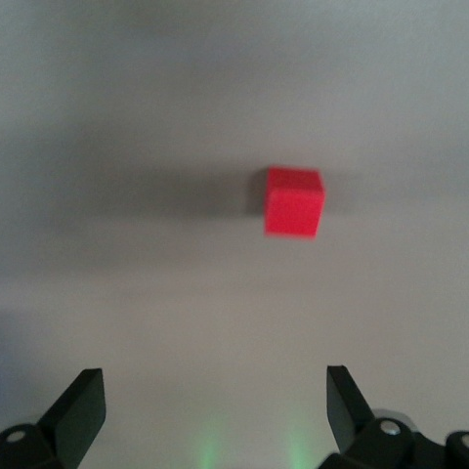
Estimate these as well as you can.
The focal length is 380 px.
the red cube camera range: 23 cm
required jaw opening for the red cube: 4 cm
